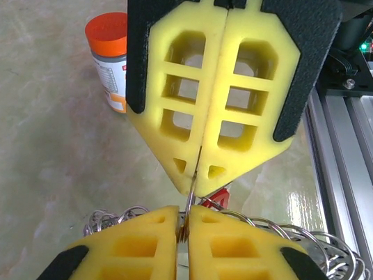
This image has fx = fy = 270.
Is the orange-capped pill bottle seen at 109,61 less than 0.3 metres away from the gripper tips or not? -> yes
